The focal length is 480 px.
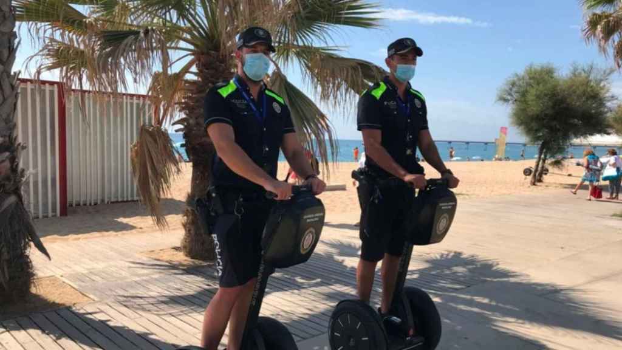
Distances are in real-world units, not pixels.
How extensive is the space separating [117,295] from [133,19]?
9.03 feet

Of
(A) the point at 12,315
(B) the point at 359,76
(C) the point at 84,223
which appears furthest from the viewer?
(C) the point at 84,223

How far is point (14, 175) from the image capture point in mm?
3936

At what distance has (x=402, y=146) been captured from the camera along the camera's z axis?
3172 mm

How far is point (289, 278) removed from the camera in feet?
17.0

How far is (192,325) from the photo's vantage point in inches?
148

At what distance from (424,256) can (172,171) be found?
342cm

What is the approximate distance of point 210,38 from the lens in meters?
5.54

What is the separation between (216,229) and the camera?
7.76ft

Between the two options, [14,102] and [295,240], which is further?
[14,102]

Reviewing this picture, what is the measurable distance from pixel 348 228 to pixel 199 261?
3415mm

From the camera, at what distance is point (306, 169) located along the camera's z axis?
2594mm

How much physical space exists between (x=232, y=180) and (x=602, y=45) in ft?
34.9

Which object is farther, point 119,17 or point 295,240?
point 119,17

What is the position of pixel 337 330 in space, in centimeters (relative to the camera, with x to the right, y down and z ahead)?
(17, 99, 308)

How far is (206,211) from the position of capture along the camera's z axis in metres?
2.47

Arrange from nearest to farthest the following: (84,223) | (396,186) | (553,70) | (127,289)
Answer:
(396,186)
(127,289)
(84,223)
(553,70)

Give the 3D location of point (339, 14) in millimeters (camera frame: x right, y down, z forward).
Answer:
(324, -1846, 5551)

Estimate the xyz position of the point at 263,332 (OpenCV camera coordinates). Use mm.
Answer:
(-255, 842, 2582)

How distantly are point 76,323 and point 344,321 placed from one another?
2140mm

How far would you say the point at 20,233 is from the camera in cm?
395

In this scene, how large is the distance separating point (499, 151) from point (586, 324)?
43.2 metres
